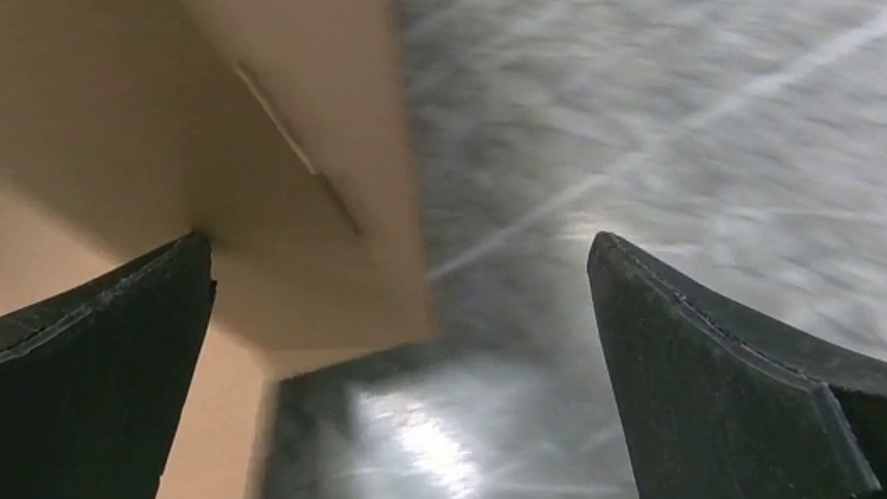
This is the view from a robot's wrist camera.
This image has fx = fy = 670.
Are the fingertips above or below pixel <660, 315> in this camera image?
The fingertips appear above pixel <660, 315> in the camera image.

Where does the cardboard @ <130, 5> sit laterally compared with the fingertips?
4.0 cm left, more or less.

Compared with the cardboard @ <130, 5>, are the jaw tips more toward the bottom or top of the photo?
The jaw tips are nearer the bottom of the photo than the cardboard @ <130, 5>.

